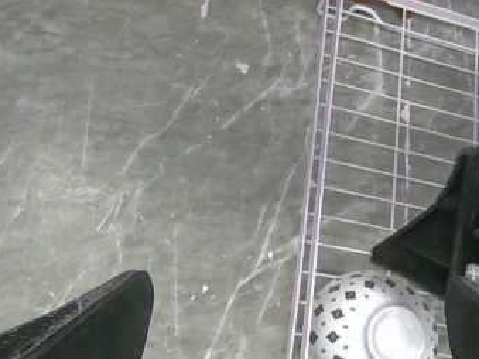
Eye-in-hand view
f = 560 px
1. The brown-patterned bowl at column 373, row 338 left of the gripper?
no
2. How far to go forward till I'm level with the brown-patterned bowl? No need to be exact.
116 millimetres
